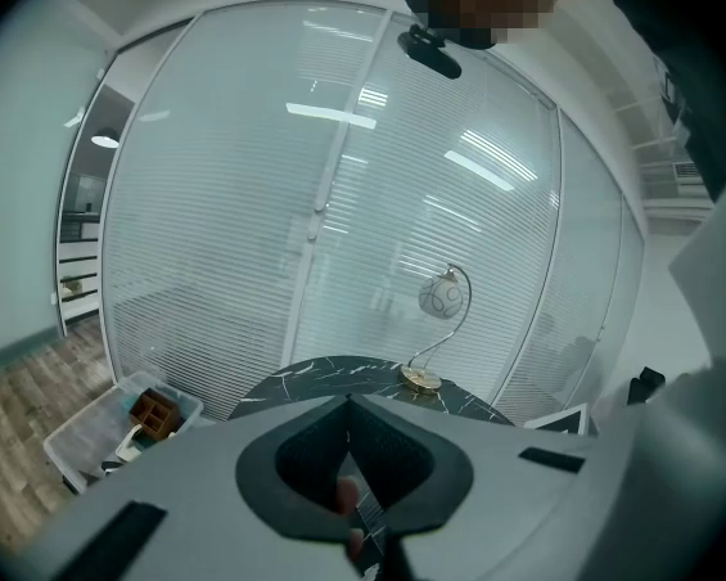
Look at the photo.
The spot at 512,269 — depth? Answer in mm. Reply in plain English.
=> 765 mm, roughly.
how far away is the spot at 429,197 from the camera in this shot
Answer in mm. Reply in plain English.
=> 673 mm or so.
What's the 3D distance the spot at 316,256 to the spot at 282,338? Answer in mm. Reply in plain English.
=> 346 mm or so.
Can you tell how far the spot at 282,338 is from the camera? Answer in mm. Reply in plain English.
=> About 701 mm.
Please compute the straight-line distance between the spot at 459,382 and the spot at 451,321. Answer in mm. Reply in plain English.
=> roughly 331 mm
